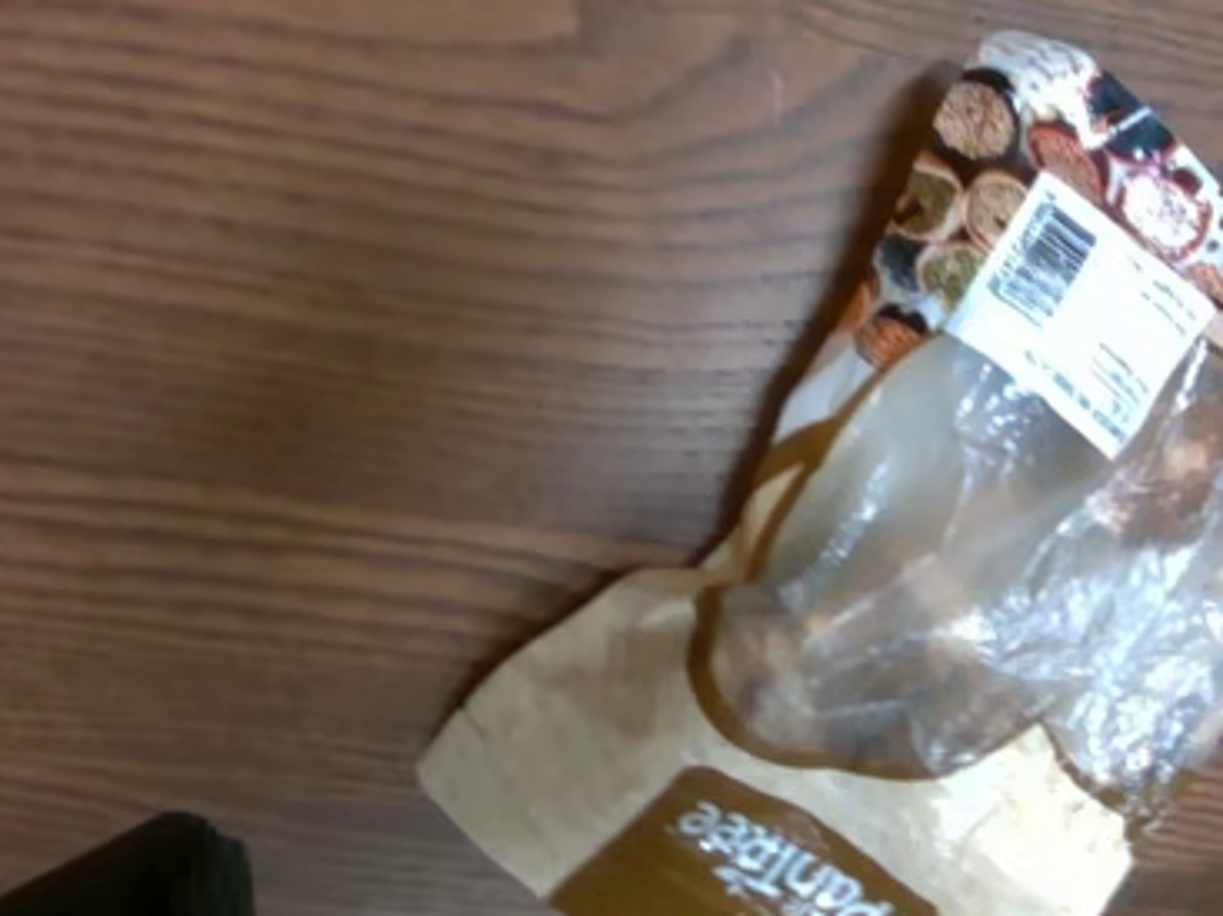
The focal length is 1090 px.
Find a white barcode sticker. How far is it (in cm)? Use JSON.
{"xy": [1088, 321], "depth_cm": 21.9}
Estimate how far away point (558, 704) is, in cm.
23.5
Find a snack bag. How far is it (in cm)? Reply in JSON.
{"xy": [821, 761], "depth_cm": 22.2}
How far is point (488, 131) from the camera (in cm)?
24.7
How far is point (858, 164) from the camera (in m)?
0.26
